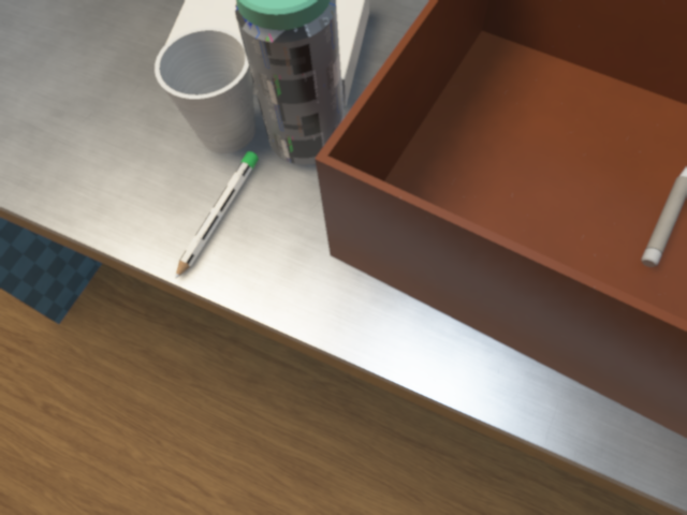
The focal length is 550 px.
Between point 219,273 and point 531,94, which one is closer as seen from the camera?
point 219,273

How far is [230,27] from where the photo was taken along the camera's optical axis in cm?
46.3

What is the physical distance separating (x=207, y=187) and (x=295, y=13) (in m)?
0.170

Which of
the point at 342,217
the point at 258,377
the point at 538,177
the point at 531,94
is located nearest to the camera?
the point at 342,217

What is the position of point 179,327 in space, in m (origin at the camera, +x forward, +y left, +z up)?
(1.245, 0.371, -0.159)

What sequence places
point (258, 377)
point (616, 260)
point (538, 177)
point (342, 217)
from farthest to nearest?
point (258, 377)
point (538, 177)
point (616, 260)
point (342, 217)

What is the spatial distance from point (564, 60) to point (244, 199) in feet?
0.969

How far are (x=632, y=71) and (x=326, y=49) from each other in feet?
0.872

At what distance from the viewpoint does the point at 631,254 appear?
389mm

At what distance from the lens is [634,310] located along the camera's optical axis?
0.253m

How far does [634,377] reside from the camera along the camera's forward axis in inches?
12.09

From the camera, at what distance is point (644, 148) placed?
42.7 centimetres

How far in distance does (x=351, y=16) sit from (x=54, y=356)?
1093 mm

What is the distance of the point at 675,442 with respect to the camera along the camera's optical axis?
337 millimetres

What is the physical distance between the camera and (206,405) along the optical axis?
116.7 cm

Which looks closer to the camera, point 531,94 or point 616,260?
point 616,260

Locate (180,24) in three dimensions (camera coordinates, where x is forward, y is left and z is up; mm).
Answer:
(468, 138, 199)

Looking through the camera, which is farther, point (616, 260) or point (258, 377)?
point (258, 377)

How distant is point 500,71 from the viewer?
46.7cm

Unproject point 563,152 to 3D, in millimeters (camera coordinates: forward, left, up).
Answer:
(429, -171, 82)

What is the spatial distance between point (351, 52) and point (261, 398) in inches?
34.59

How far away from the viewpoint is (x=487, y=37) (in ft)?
1.591

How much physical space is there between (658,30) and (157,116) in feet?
1.308
